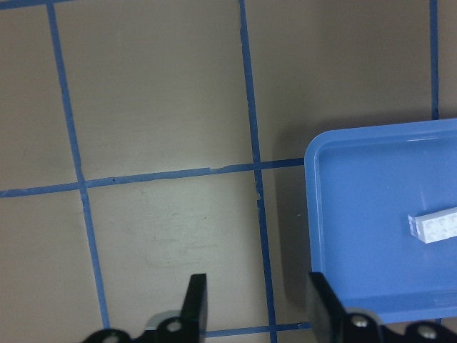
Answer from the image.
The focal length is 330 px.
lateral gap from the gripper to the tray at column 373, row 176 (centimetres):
right by 17.9
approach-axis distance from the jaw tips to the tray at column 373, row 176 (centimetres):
29.2
